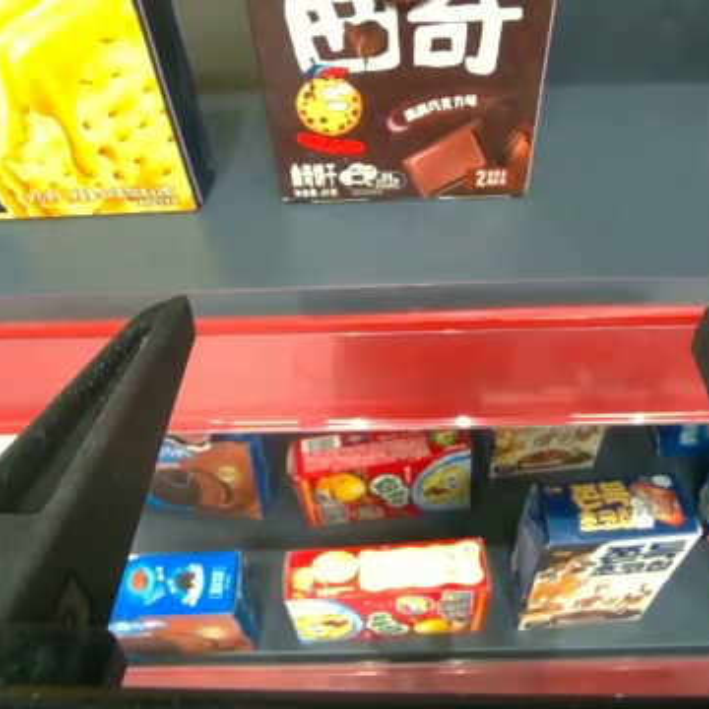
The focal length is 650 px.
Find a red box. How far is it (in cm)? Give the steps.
Position in the image: (394, 589)
Edges: (286, 598), (489, 584)
Size in the image = sqrt((489 - 286)^2 + (598 - 584)^2) = 203 px
Physical size: about 15.5 cm
Distance from the camera = focal length * physical size / size in the image = 650 * 15.5 / 203 = 49.6 cm
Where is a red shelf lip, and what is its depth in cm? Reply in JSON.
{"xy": [581, 363], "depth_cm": 20.7}
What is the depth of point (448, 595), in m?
0.50
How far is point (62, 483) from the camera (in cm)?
8.3
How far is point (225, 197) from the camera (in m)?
0.24
